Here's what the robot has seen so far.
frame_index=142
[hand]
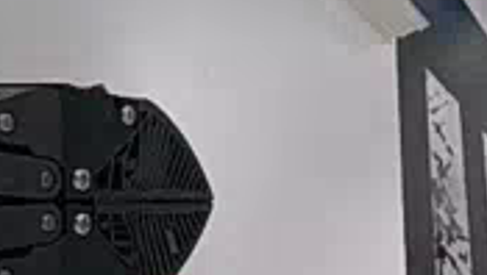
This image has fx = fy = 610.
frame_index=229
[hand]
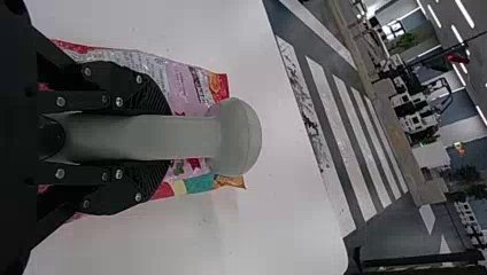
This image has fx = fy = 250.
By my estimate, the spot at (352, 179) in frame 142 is 50.7 centimetres from the camera.
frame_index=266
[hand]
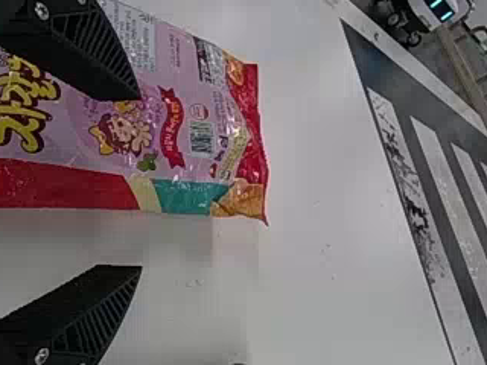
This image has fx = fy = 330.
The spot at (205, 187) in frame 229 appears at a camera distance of 29.3 centimetres.
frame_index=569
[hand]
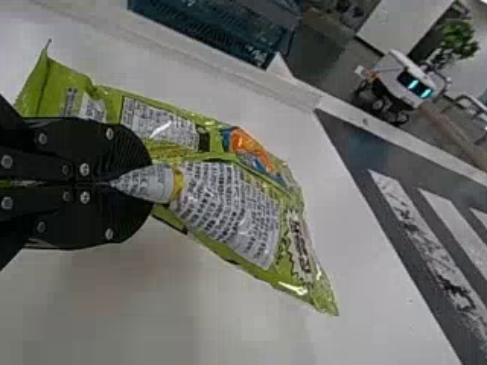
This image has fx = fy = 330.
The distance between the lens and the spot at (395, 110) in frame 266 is 297.0 centimetres.
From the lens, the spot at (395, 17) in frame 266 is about 404.2 centimetres away.
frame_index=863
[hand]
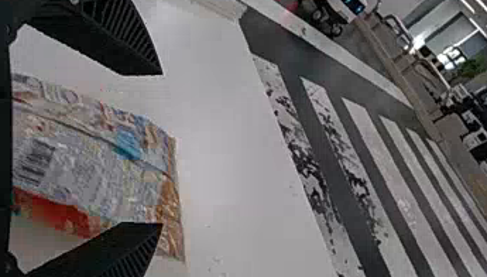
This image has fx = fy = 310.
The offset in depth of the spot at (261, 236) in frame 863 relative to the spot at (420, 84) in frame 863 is -720.7 centimetres.
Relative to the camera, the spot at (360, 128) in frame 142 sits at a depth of 53.9 centimetres.
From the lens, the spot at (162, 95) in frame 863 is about 44.8 centimetres away.
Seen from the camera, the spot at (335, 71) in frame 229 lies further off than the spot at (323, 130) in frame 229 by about 145.6 centimetres.
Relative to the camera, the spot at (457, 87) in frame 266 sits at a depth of 541.1 centimetres.
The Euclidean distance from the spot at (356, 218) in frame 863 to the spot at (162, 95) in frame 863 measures 200.3 centimetres.
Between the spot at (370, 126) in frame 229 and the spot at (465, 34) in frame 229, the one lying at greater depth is the spot at (465, 34) in frame 229.
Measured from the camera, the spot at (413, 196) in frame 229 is 546.6 centimetres away.
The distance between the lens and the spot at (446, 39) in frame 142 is 311.2 centimetres.
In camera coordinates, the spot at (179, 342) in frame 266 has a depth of 23.0 centimetres.
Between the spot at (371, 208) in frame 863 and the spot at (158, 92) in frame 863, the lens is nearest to the spot at (158, 92) in frame 863.
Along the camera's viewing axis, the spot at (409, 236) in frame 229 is 402.6 centimetres out.
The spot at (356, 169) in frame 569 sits 270.4 centimetres from the camera.
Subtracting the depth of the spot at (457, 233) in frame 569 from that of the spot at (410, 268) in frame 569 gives -82.5 centimetres.
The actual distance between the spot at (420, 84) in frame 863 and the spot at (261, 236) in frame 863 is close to 866.5 centimetres.
